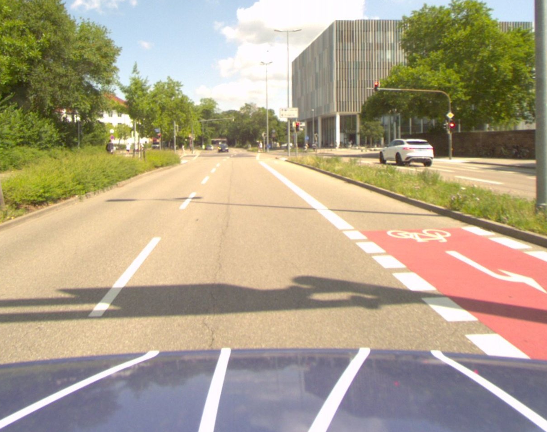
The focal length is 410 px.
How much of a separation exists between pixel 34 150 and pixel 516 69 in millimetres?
39904

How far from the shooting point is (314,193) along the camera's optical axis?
1283 cm

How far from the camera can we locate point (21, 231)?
7.75 metres

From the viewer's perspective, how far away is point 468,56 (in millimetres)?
39329

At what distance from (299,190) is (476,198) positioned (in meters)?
5.46

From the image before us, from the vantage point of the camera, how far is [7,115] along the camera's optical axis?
21058 mm

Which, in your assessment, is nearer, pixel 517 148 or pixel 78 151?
pixel 78 151

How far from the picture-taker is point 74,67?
27.3 m

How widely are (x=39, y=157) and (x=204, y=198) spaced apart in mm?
14179

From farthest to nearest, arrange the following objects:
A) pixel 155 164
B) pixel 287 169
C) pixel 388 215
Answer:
pixel 287 169 > pixel 155 164 > pixel 388 215

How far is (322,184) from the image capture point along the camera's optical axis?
15.3 m

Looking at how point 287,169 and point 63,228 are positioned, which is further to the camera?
point 287,169

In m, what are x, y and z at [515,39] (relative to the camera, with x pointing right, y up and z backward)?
(23.08, 17.14, -40.38)

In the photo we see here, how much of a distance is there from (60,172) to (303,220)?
7473 mm

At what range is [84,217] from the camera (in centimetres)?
916

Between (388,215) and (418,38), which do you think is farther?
(418,38)

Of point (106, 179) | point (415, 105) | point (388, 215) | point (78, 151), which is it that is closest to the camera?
point (388, 215)

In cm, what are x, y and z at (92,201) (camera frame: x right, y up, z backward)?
(-535, 40, -1157)

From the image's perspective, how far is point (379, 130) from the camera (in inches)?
2893

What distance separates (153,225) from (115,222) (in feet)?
3.18

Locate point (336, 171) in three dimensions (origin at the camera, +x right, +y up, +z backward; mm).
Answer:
(2342, 1793, -16383)

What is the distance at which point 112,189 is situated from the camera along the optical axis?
1357 cm

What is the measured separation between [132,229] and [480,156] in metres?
37.3
